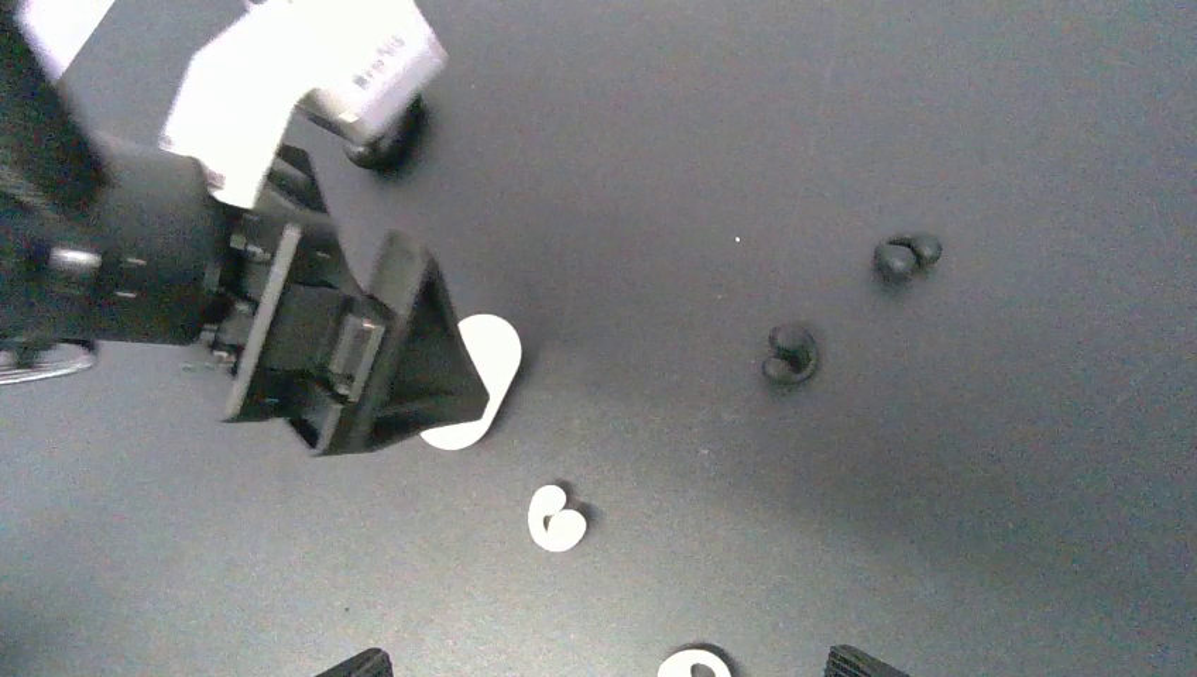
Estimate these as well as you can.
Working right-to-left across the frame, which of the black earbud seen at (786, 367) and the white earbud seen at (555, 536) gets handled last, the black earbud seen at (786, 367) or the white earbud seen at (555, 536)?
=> the white earbud
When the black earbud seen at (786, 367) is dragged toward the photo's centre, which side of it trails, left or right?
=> right
